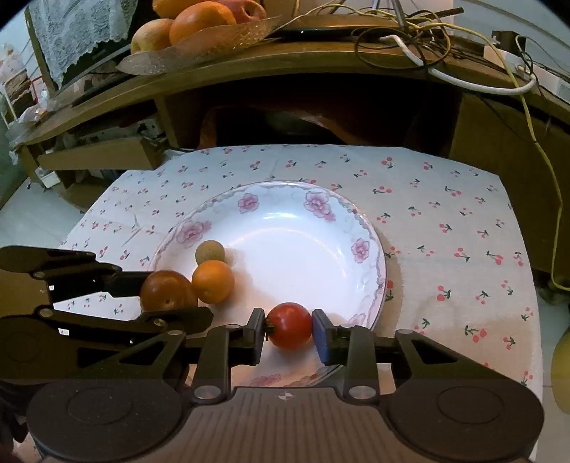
[request] From where this photo was taken, how far away is point (x=293, y=283)?
[reply] 19.9 cm
[request] From where this photo was taken, how far away is point (x=339, y=170)?
[reply] 27.9 cm
[request] From where this photo was taken, how far away is point (x=479, y=262)?
[reply] 18.3 cm
[request] From where this photo was taken, how far away is point (x=207, y=373)?
[reply] 6.4 cm
[request] From where this photo was taken, how far away is point (x=257, y=33)?
[reply] 24.3 cm
[request] From where this photo was taken, how far away is point (x=316, y=172)?
[reply] 28.5 cm
